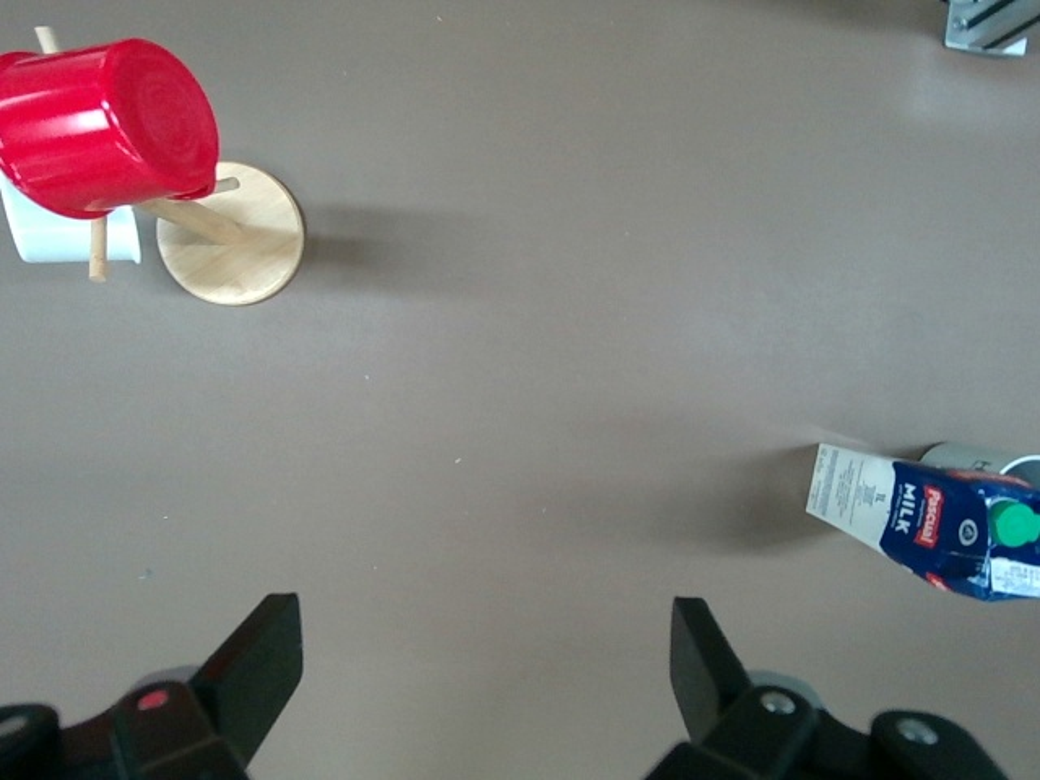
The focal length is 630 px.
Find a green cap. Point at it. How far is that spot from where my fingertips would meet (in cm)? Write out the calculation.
Where the fingertips would meet: pixel (485, 635), depth ≈ 16.4 cm
Green cap: pixel (1013, 520), depth ≈ 42.6 cm
Ahead = object depth - fingertip depth = 42.6 - 16.4 = 26.2 cm
Right of the fingertips ≈ 34.4 cm
Down from the fingertips ≈ 2.2 cm
Distance = √(ahead² + right² + down²) = √(26.2² + 34.4² + 2.2²) = 43.3 cm
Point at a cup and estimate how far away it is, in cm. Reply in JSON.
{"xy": [49, 236], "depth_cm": 39.8}
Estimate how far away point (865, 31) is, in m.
0.592
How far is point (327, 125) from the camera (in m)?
0.563
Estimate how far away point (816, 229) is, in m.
0.603
